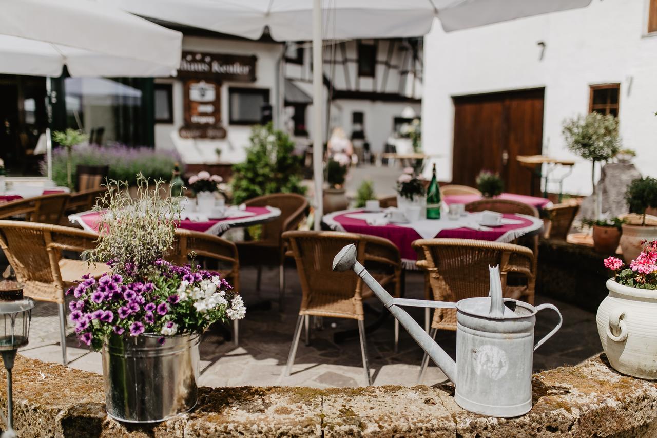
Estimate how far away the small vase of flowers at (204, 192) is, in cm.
463.3
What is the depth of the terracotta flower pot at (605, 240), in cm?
469.9
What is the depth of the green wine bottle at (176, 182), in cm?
441.0
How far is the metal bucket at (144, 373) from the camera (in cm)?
181.8
